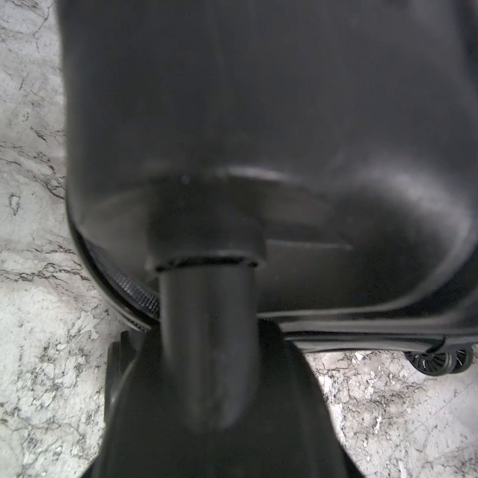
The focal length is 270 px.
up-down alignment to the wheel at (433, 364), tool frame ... down by 5.5 in
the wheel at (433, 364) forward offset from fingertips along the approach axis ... 5.2 in
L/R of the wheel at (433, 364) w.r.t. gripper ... right
